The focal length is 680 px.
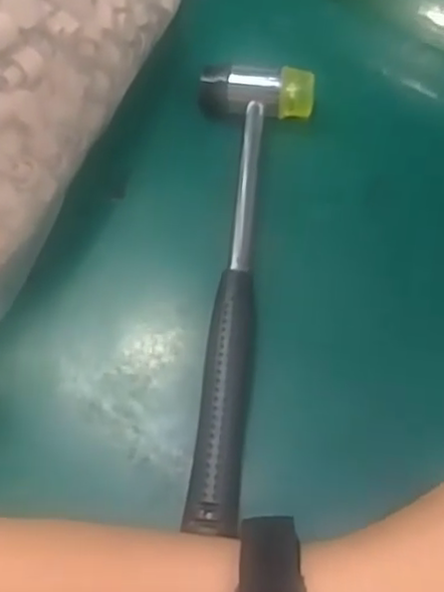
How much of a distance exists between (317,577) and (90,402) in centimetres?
15.0

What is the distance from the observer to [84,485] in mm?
343

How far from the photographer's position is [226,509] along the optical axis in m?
0.312

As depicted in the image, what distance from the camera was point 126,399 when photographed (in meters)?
0.349

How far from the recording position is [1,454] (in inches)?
13.61

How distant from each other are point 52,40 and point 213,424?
201 mm

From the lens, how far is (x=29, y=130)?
1.103 feet

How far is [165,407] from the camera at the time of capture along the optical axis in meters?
0.345

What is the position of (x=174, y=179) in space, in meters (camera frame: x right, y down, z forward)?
(-0.028, -0.070, 0.405)

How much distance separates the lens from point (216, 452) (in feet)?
1.037

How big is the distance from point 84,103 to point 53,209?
59mm

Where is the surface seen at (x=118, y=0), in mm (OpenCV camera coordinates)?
(-58, -165, 376)

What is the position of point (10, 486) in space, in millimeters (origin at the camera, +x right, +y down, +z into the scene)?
(-105, 94, 344)

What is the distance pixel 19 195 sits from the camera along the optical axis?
34.6 centimetres

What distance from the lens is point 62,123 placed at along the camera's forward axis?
348mm

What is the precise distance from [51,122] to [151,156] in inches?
3.23
